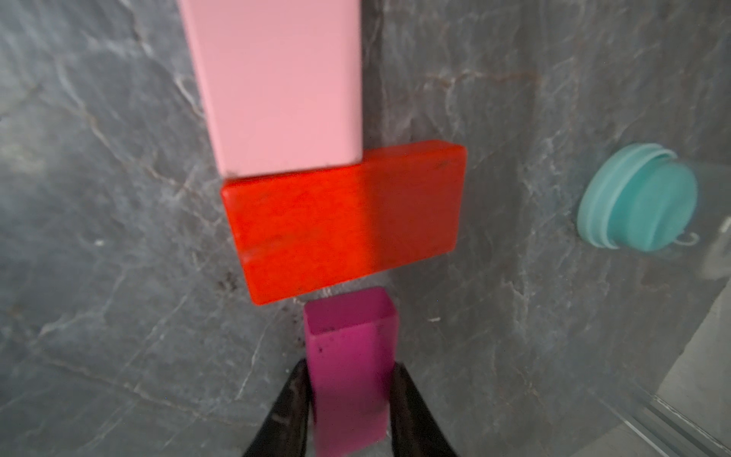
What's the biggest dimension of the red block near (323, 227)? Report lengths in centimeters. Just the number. 5.7
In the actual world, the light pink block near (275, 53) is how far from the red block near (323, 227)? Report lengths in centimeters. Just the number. 3.2
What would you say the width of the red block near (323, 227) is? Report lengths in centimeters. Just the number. 2.7
